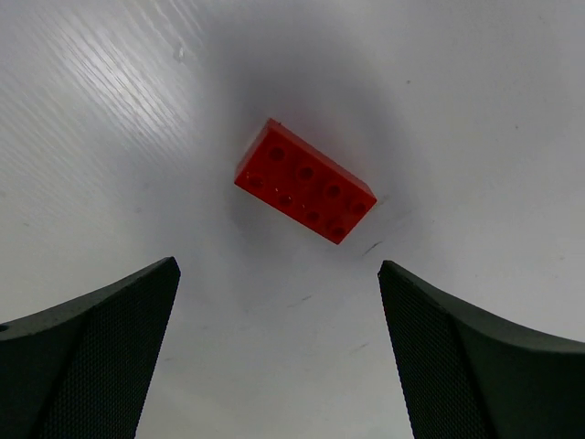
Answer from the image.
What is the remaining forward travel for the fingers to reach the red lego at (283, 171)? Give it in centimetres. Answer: About 3.9cm
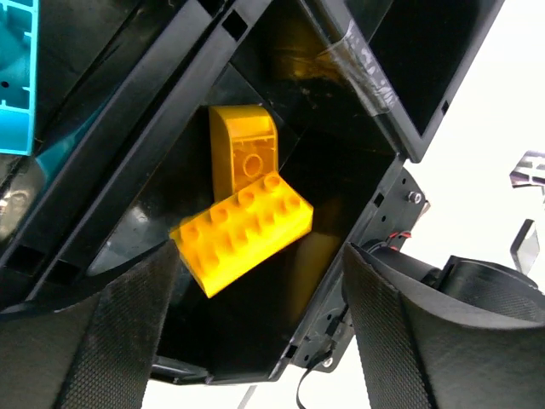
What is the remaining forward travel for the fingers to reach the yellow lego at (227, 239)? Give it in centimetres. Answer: About 0.7cm
